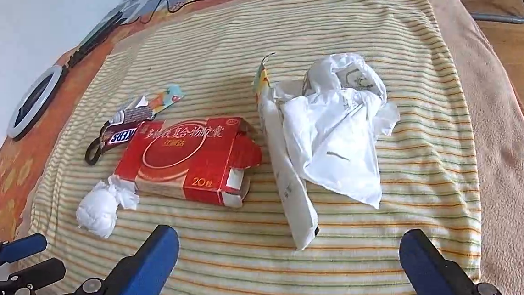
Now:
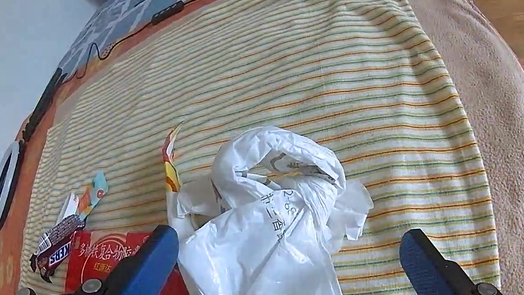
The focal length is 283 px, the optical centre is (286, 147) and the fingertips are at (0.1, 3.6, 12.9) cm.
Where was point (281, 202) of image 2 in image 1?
[350, 95]
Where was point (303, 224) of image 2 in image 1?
[360, 112]
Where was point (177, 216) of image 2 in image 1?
[272, 98]
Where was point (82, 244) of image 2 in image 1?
[151, 130]
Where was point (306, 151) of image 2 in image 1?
[370, 72]
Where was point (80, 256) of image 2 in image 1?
[147, 138]
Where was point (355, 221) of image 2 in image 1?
[388, 124]
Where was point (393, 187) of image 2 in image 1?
[411, 117]
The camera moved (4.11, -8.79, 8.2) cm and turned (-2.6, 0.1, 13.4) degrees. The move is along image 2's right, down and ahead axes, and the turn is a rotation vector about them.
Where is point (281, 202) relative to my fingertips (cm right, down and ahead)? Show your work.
Match in image 1: (350, 95)
Lens distortion: small
Without the rotation = (350, 95) rotated by (2.6, -0.1, -13.4) degrees = (335, 68)
Disparity in y = 68 - 202 = -134 px
Pixels from centre = 68 - 147 = -79 px
Depth = (focal length * move down - pixels from centre * move ahead) / disparity = (283 * (-8.79) - (-79) * 8.2) / (-134) = (-2487.57 - (-647.8)) / (-134) = -1839.77 / (-134) = 13.7 cm
Right of the camera = (x - centre x) * depth / focal length = (281 - 286) * 13.7 / 283 = -0.2 cm
Down from the camera = (y - centre y) * depth / focal length = (202 - 147) * 13.7 / 283 = 2.7 cm
From the fingertips = (right, down, depth) - fingertips = (-0.2, 2.7, 13.7) - (0.1, 3.6, 12.9) = (-0.3, -0.9, 0.8) cm
Between the fingers? maybe
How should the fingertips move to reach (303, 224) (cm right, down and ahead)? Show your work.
Match in image 1: (360, 112)
Lens distortion: small
Without the rotation = (360, 112) rotated by (2.6, -0.1, -13.4) degrees = (348, 83)
Disparity in y = 83 - 224 = -141 px
Pixels from centre = 83 - 147 = -64 px
Depth = (focal length * move down - pixels from centre * move ahead) / disparity = (283 * (-8.79) - (-64) * 8.2) / (-141) = (-2487.57 - (-524.8)) / (-141) = -1962.77 / (-141) = 13.9 cm
Right of the camera = (x - centre x) * depth / focal length = (303 - 286) * 13.9 / 283 = 0.8 cm
Down from the camera = (y - centre y) * depth / focal length = (224 - 147) * 13.9 / 283 = 3.8 cm
From the fingertips = (right, down, depth) - fingertips = (0.8, 3.8, 13.9) - (0.1, 3.6, 12.9) = (0.7, 0.2, 1.0) cm
Between the fingers? maybe
